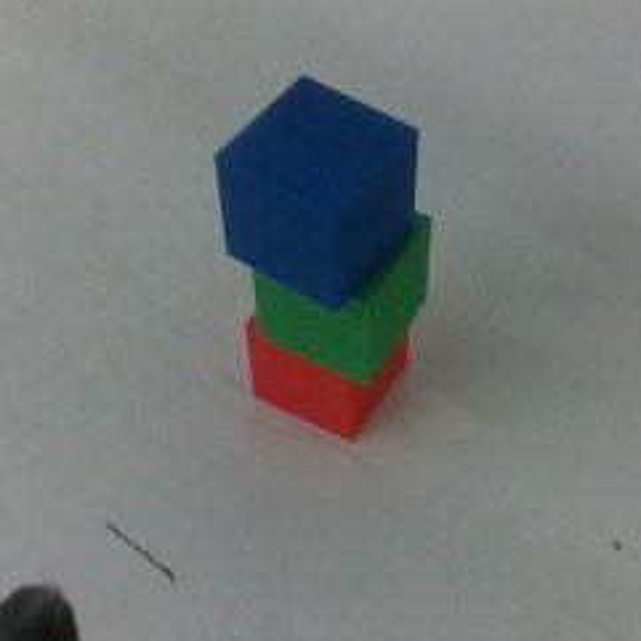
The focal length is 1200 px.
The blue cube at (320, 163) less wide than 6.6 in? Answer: yes
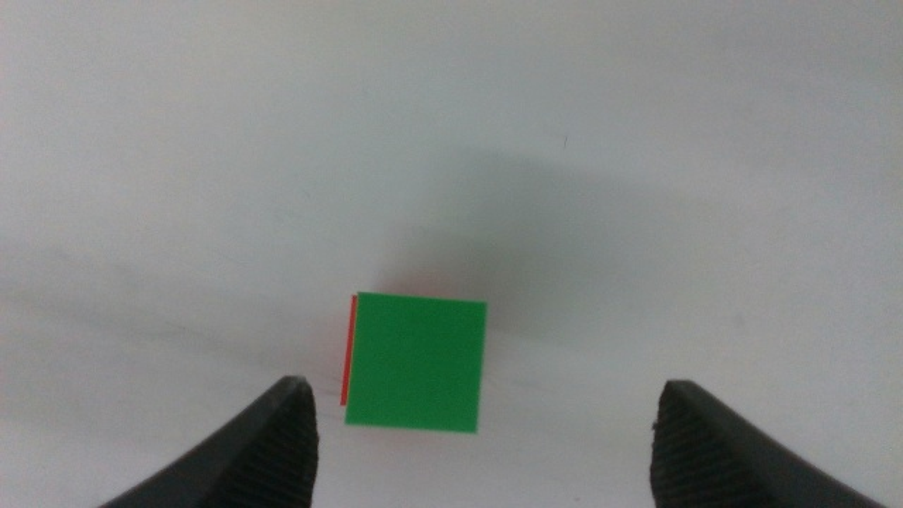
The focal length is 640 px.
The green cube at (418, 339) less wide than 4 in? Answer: yes
